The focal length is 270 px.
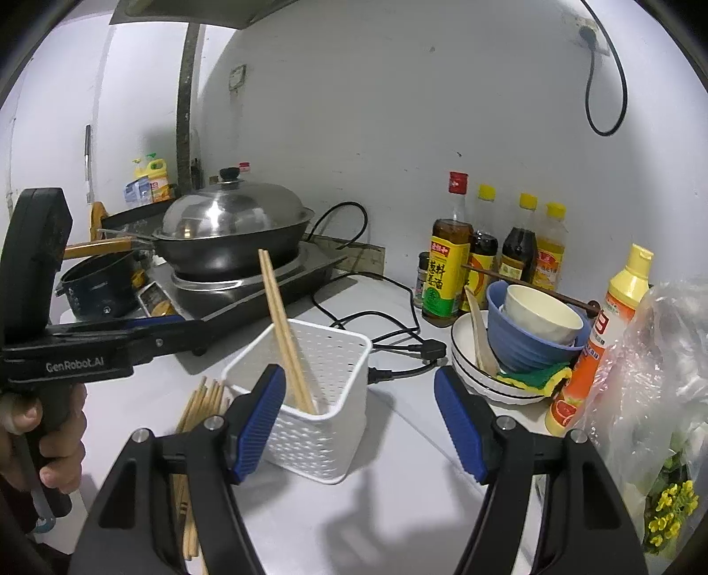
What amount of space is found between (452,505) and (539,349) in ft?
0.618

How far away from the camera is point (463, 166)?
0.450 m

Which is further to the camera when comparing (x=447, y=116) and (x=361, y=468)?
(x=447, y=116)

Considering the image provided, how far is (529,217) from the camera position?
1.228 feet

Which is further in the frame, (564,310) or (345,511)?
(564,310)

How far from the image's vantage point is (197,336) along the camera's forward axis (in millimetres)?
149

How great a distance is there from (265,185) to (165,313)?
0.953ft

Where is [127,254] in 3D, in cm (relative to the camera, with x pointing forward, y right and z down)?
(44.5, -52.3, -9.5)

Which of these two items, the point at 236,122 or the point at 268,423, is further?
the point at 236,122

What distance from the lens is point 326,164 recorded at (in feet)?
2.019

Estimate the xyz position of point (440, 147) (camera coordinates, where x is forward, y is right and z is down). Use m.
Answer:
(0.460, 0.162, -0.292)

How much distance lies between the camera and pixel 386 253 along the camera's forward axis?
624 mm

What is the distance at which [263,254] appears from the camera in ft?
0.878

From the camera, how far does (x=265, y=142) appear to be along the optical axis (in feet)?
2.278

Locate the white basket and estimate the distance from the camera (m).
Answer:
[327, 389], 0.290 m

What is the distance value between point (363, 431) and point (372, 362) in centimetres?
12.9

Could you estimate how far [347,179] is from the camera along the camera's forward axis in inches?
23.75

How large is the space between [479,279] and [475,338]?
0.500ft
